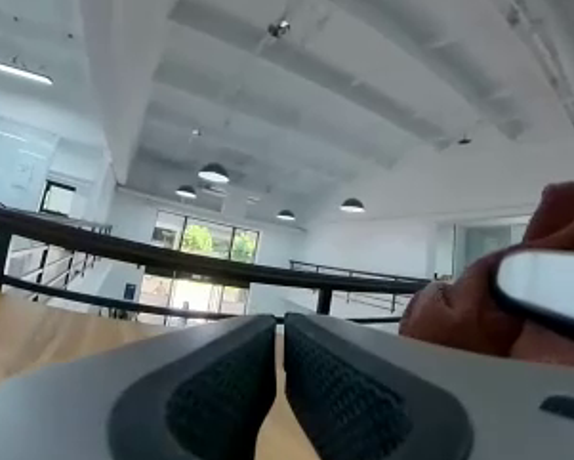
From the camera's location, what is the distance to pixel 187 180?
7.129m

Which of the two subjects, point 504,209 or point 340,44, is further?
point 504,209

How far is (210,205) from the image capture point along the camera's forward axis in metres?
7.120

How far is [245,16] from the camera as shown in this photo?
288.4 centimetres

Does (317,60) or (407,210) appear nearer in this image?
(317,60)

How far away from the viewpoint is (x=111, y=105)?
240.2 cm

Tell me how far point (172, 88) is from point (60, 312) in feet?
14.588

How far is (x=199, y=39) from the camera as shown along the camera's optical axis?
324.3 centimetres

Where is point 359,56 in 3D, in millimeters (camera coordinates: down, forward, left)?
(-2219, 3262, -962)

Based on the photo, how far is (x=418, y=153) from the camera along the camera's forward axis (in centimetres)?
579.5

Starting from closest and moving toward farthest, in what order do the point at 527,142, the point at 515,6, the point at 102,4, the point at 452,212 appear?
the point at 102,4, the point at 515,6, the point at 527,142, the point at 452,212

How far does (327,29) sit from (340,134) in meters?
2.529

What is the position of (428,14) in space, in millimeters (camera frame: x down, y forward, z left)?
(-2219, 2363, -1533)

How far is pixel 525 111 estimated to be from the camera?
3.587 meters

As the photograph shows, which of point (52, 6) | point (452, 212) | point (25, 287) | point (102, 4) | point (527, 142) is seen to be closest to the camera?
point (25, 287)

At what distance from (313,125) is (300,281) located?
4287mm

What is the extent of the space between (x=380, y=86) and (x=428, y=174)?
2664 mm

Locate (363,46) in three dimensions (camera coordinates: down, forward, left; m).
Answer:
(-2.240, 3.077, -0.971)

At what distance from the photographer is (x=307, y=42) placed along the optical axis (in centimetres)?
315.5

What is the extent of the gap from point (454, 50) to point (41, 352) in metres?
4.224

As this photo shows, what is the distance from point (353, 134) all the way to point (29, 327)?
546.1cm

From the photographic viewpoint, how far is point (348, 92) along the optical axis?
3935 millimetres

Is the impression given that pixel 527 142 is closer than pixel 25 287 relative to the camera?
No
